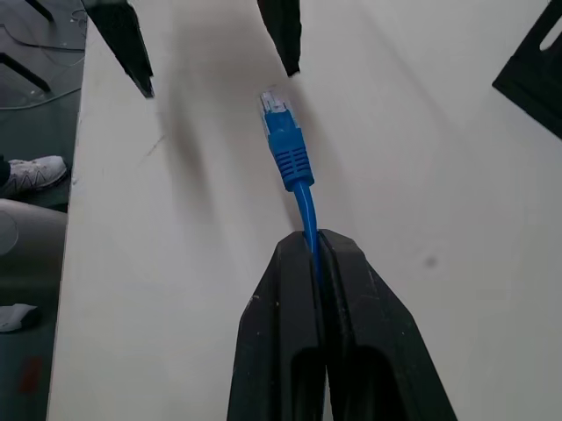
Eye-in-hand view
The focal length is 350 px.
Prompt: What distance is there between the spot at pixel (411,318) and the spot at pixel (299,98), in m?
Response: 0.168 m

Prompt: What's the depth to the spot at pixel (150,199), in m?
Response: 0.175 m

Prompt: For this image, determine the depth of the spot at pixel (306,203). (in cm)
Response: 10.3 cm

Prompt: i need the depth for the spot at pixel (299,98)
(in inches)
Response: 8.2 in

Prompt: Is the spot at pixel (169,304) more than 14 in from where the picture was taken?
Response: no

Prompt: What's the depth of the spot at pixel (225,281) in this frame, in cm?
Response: 15.2 cm

